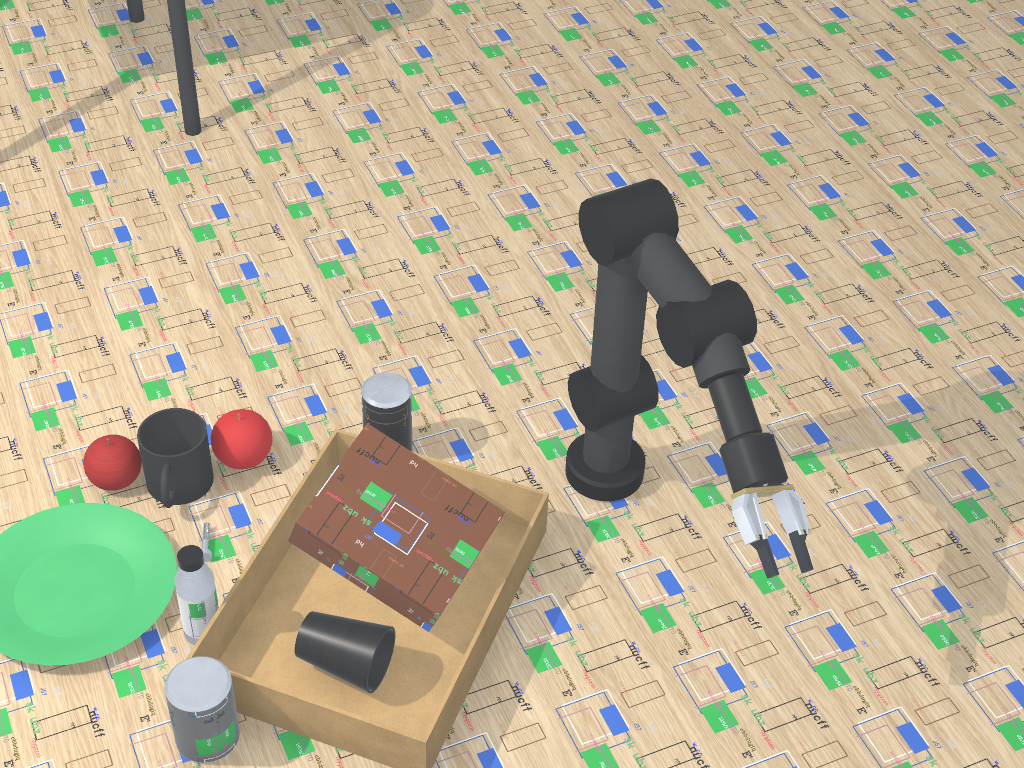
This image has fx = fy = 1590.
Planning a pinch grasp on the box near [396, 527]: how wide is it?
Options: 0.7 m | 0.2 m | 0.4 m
0.2 m

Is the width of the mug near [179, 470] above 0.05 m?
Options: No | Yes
Yes

